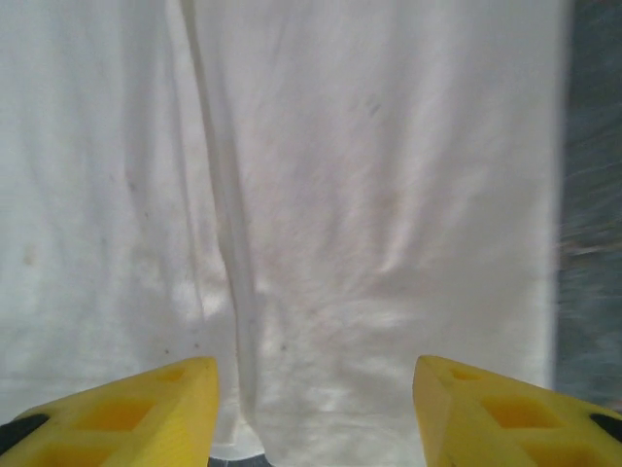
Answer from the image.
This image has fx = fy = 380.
* **depth at the point at [149, 142]:** 15.7 cm
* **the point at [246, 321] depth from viewpoint:** 16.2 cm
* **the point at [316, 273] depth:** 15.6 cm
* **measured depth of the point at [401, 286]:** 15.3 cm
* **distance from camera to the point at [7, 253]:** 17.0 cm
* **estimated depth of the point at [24, 283]:** 17.1 cm
